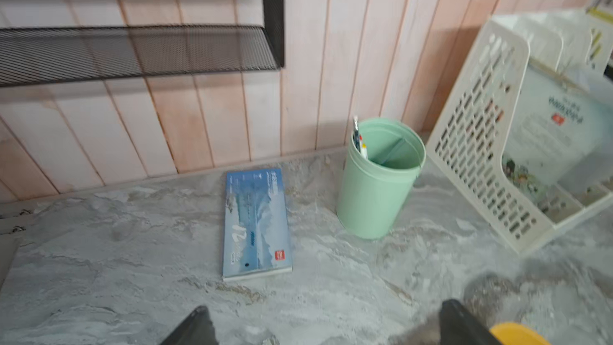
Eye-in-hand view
Q: If the robot picked up the mint green cup, which horizontal direction would it need to carry it to reach the blue-covered booklet?
A: Left
Q: In the image, is the mint green cup up or down from the blue-covered booklet?
A: Up
Q: Would the gripper fingertips undershoot the blue-covered booklet given a forward move of 14 cm? Write 1 for yes and 0 for no.
A: 1
